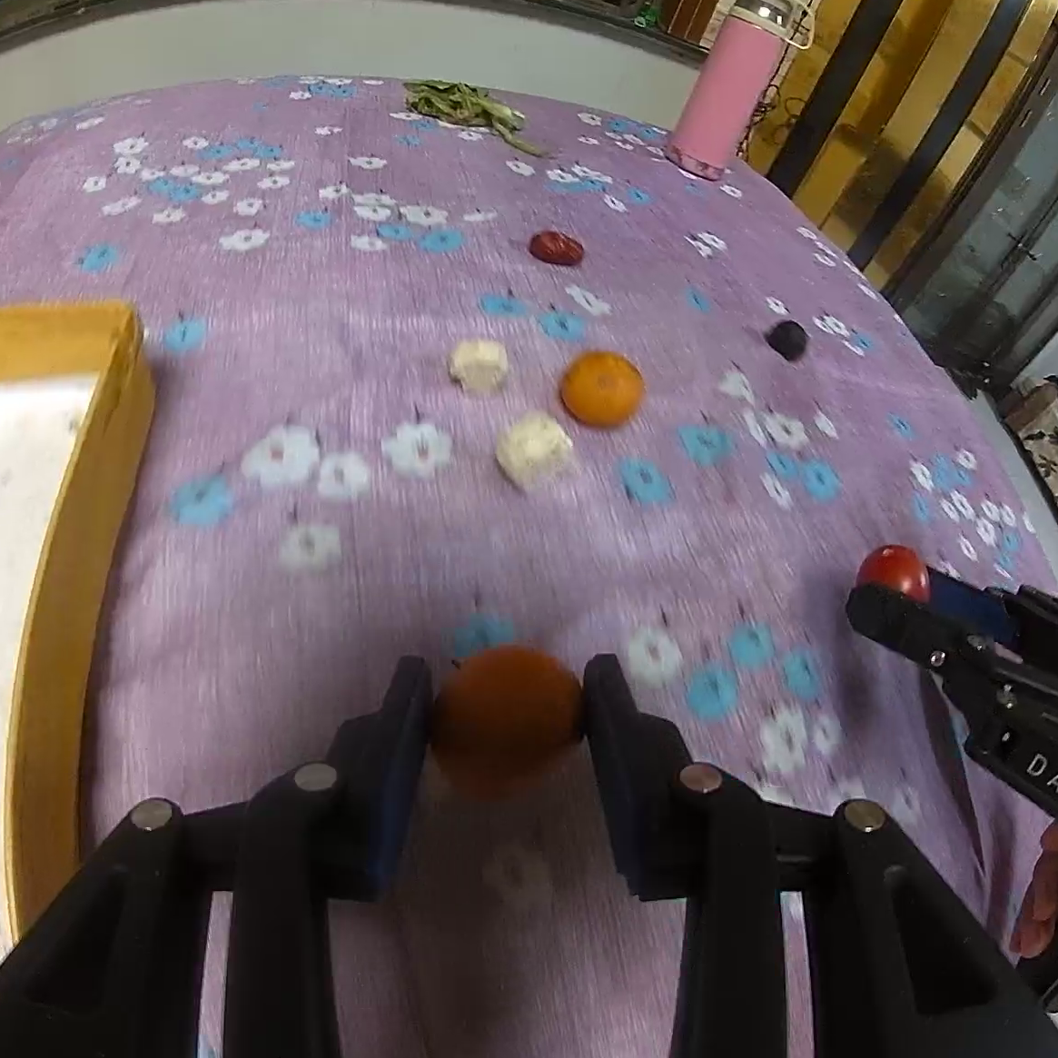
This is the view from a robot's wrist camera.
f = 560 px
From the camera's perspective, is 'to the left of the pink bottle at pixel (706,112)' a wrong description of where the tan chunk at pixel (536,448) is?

No

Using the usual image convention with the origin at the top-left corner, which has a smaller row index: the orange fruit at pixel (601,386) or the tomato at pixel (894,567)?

The orange fruit

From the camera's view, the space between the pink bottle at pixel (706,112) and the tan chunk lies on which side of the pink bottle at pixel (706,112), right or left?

Left

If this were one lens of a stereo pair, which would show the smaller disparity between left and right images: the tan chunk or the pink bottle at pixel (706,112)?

The pink bottle

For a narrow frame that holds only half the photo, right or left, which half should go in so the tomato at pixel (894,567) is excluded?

Left

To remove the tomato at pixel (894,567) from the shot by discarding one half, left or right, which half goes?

Right

